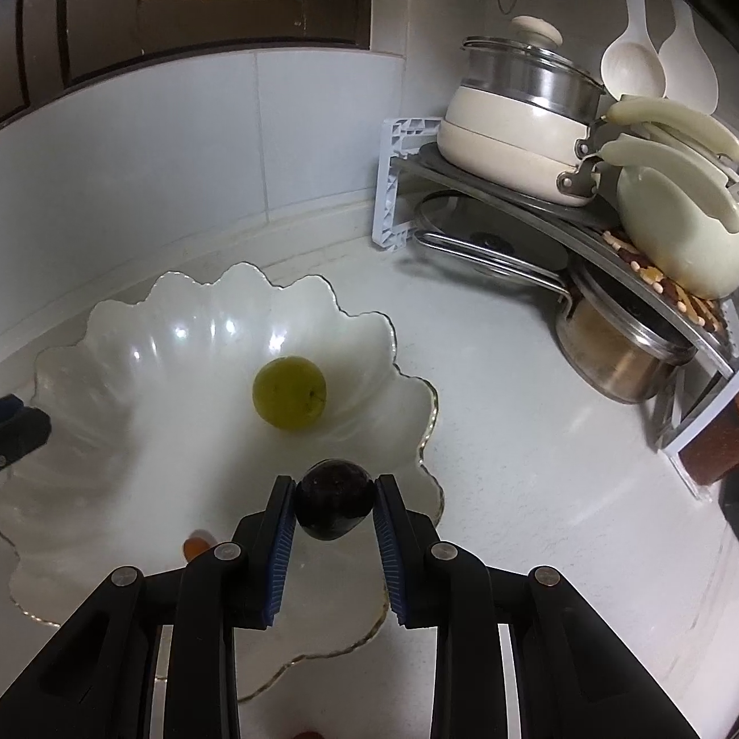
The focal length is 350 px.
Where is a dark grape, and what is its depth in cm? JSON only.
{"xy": [333, 505], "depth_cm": 10.5}
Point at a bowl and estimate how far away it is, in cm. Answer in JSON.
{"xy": [62, 364], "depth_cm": 20.6}
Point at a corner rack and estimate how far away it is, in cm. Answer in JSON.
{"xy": [387, 180], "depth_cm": 31.3}
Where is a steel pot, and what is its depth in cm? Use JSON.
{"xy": [619, 353], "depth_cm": 23.4}
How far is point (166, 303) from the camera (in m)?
0.25
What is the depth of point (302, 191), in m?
0.35
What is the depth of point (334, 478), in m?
0.11
